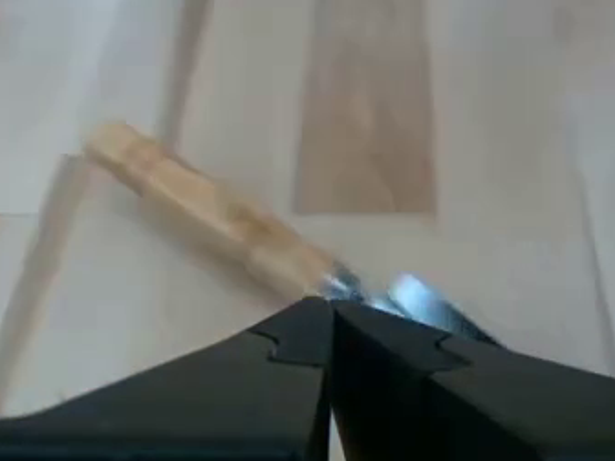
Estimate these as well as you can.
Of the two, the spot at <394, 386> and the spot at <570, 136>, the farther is the spot at <570, 136>.
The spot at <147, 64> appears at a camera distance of 9.3 inches.
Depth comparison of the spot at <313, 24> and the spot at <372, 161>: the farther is the spot at <313, 24>.
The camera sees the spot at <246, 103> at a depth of 8.6 inches.
